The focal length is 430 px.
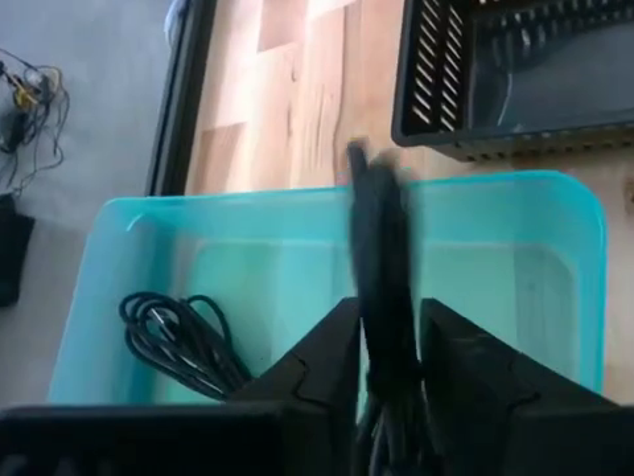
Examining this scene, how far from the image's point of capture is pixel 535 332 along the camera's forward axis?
16.8cm

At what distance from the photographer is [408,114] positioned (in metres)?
0.17

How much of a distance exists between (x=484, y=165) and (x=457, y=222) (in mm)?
31

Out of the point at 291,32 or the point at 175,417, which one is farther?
the point at 291,32

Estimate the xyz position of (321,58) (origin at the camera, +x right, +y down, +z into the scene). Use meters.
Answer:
(0.003, -0.114, 0.274)

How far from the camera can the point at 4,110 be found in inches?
83.58

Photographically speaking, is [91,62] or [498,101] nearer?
[498,101]

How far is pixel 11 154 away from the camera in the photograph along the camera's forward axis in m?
2.17

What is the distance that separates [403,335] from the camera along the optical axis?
8.7 cm

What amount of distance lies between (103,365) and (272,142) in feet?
0.55

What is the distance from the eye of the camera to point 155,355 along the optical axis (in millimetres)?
252

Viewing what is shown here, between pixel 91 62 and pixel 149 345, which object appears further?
pixel 91 62

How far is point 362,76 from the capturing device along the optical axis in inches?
9.91

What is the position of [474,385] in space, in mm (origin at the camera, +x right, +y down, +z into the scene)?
(25, 23, 64)

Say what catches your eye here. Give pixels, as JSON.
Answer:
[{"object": "black coiled cable", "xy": [173, 343]}]

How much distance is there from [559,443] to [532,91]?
0.19m

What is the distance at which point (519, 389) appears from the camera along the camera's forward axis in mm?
59

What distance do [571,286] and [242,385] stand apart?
0.17 m
